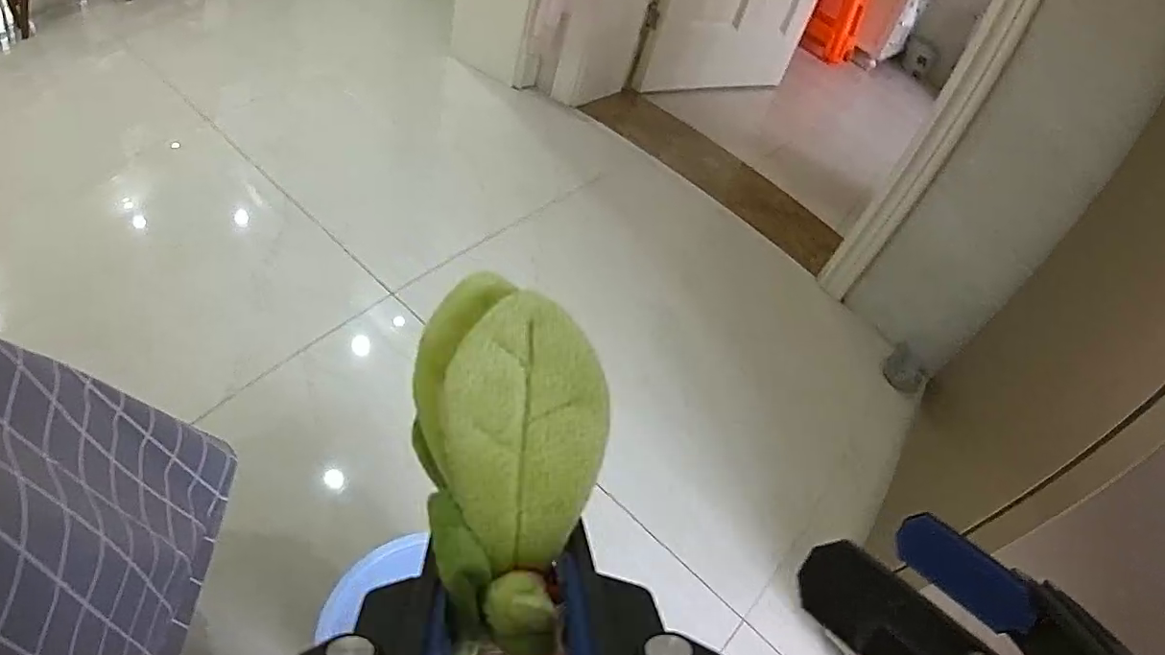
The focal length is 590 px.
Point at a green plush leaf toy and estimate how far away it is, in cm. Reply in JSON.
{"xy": [510, 391], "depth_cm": 10.5}
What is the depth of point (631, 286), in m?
1.09
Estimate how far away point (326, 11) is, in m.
1.65
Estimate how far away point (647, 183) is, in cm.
129.9
